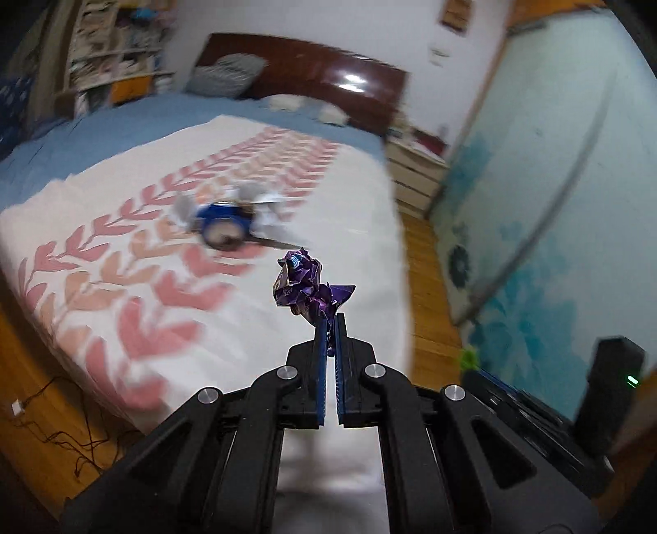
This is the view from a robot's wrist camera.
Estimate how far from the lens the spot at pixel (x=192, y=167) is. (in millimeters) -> 566mm
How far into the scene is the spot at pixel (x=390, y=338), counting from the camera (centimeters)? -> 34.3cm
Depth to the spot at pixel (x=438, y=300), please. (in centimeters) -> 127.3cm
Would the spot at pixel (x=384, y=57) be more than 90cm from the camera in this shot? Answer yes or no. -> yes
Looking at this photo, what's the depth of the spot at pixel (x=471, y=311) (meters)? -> 1.074m
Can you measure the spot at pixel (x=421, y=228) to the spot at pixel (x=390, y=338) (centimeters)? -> 166.9cm
